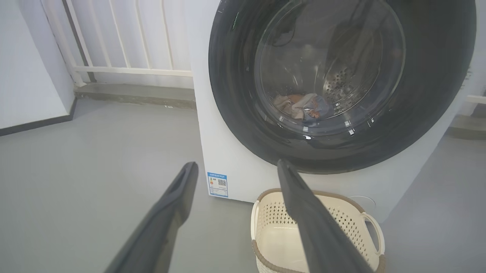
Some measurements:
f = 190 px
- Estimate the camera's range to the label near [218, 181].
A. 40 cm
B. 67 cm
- B
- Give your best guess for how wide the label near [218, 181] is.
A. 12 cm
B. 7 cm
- B
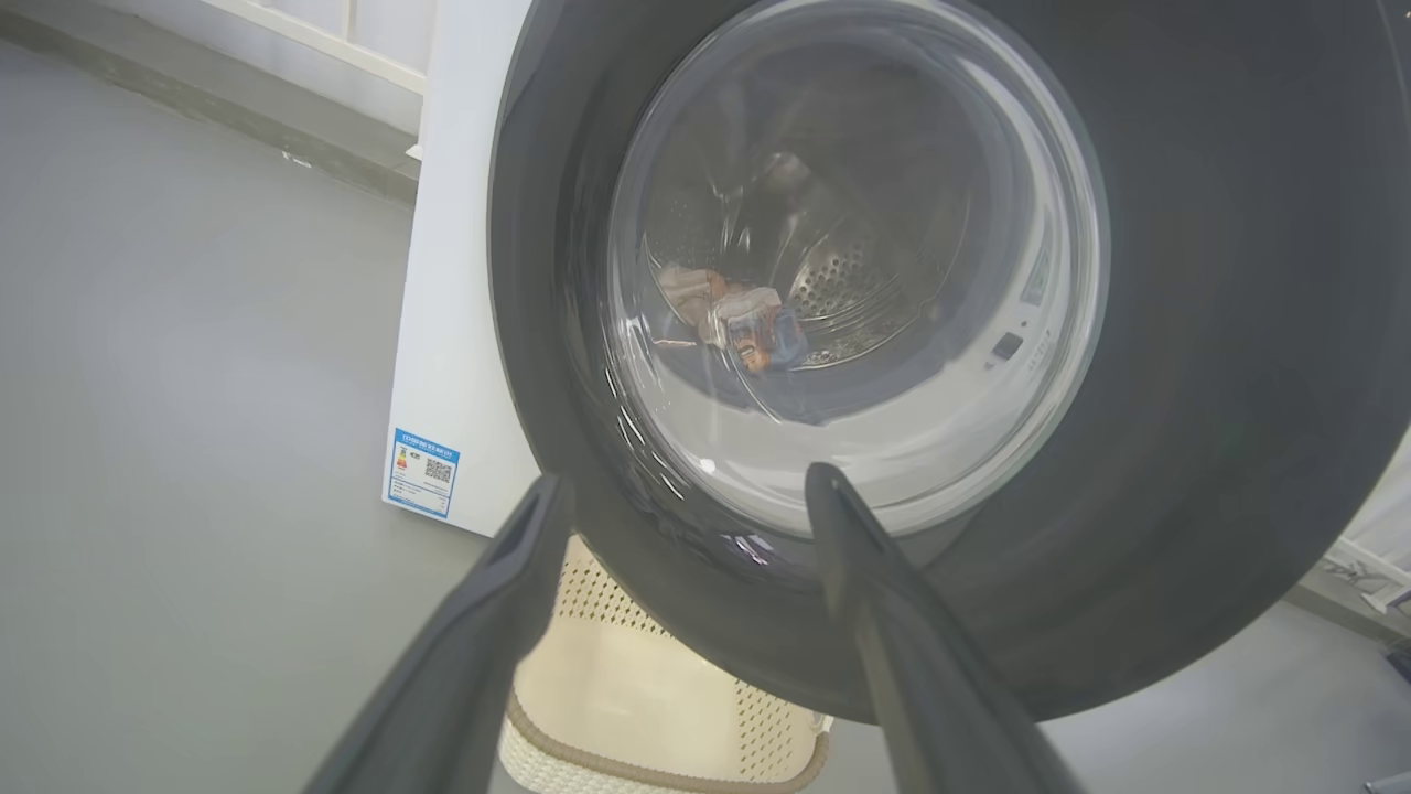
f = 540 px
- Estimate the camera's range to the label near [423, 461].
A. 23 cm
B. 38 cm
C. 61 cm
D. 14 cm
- C
